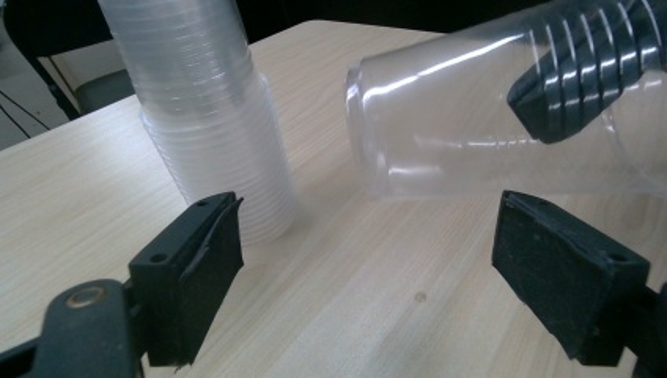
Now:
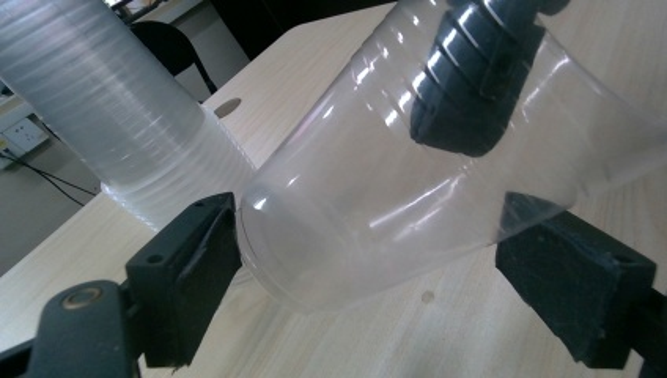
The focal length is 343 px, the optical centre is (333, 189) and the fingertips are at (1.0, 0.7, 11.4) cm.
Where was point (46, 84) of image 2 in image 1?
[142, 5]
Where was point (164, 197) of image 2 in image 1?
[200, 147]
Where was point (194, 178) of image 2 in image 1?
[233, 139]
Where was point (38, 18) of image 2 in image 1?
out of view
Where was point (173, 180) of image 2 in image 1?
[215, 134]
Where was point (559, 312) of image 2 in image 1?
[553, 310]
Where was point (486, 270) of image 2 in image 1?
[479, 277]
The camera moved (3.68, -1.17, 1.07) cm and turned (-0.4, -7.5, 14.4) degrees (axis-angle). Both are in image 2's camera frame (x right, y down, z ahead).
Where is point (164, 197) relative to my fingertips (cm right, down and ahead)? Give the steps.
In image 1: (200, 147)
Lens distortion: small
Corrected for the turn = (200, 147) rotated by (0.4, 7.5, -14.4) degrees = (243, 174)
Disparity in x = 243 - 164 = 79 px
Pixels from centre = 243 - 333 = -90 px
Depth = (focal length × move right - pixels from centre × move ahead) / disparity = (343 × 3.68 - (-90) × 1.07) / 79 = (1262.24 - (-96.3)) / 79 = 1358.54 / 79 = 17.2 cm
Right of the camera = (x - centre x) × depth / focal length = (164 - 333) × 17.2 / 343 = -8.5 cm
Down from the camera = (y - centre y) × depth / focal length = (197 - 189) × 17.2 / 343 = 0.4 cm
From the fingertips = (right, down, depth) - fingertips = (-8.5, 0.4, 17.2) - (1.0, 0.7, 11.4) = (-9.5, -0.3, 5.8) cm
Between the fingers? no
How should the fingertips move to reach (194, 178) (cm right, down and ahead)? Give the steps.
In image 1: (233, 139)
Lens distortion: small
Corrected for the turn = (233, 139) rotated by (0.4, 7.5, -14.4) degrees = (270, 158)
Disparity in x = 270 - 194 = 76 px
Pixels from centre = 270 - 333 = -63 px
Depth = (focal length × move right - pixels from centre × move ahead) / disparity = (343 × 3.68 - (-63) × 1.07) / 76 = (1262.24 - (-67.41)) / 76 = 1329.65 / 76 = 17.5 cm
Right of the camera = (x - centre x) × depth / focal length = (194 - 333) × 17.5 / 343 = -7.1 cm
Down from the camera = (y - centre y) × depth / focal length = (178 - 189) × 17.5 / 343 = -0.6 cm
From the fingertips = (right, down, depth) - fingertips = (-7.1, -0.6, 17.5) - (1.0, 0.7, 11.4) = (-8.1, -1.3, 6.1) cm
Between the fingers? no
